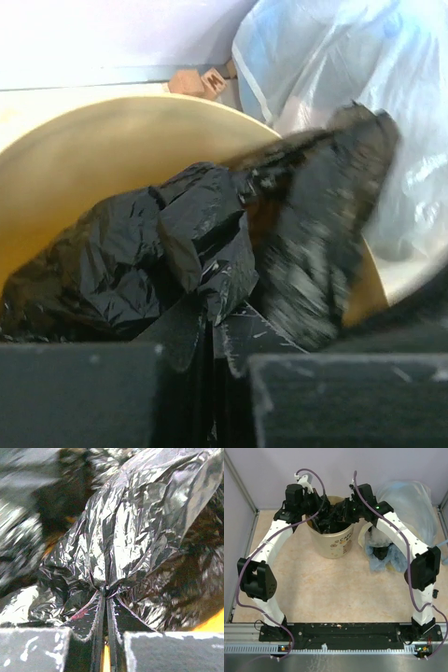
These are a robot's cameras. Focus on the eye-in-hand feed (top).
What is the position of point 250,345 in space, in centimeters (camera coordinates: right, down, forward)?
(0.5, 2.4, 8.0)

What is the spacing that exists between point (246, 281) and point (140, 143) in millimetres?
125

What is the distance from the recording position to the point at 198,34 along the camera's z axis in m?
0.50

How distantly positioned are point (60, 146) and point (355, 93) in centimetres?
29.0

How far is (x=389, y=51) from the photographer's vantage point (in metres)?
0.37

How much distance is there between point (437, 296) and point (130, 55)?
441mm

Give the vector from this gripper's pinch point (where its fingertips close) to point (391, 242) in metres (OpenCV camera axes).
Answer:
(0.137, -0.005, 0.175)

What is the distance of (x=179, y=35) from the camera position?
0.49 m

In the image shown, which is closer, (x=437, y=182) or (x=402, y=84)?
(x=437, y=182)

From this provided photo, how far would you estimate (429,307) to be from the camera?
16.7 centimetres

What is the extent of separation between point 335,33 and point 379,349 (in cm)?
33.3

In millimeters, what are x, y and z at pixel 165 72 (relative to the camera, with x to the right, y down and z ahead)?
(-76, -196, 518)

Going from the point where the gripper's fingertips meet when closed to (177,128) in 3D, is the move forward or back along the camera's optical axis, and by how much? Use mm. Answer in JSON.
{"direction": "forward", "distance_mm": 66}

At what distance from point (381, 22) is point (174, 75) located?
0.24 m

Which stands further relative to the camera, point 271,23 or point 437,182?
point 271,23

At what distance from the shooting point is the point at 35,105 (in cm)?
41.7

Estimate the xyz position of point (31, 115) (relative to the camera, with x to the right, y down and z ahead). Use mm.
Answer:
(-201, -113, 413)

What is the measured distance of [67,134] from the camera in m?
0.18

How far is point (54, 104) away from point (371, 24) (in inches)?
13.04

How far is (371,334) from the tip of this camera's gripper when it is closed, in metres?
0.08

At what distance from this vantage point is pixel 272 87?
450mm

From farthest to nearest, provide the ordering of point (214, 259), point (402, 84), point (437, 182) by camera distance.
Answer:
point (402, 84) > point (437, 182) > point (214, 259)

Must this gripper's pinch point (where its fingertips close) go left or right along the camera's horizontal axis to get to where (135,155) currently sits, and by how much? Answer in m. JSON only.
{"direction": "left", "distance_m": 0.043}

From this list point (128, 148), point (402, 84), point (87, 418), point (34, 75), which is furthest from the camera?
point (34, 75)

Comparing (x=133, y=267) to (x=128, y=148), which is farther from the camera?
(x=128, y=148)

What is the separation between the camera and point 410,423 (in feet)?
0.10

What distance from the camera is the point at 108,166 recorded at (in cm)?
20.7
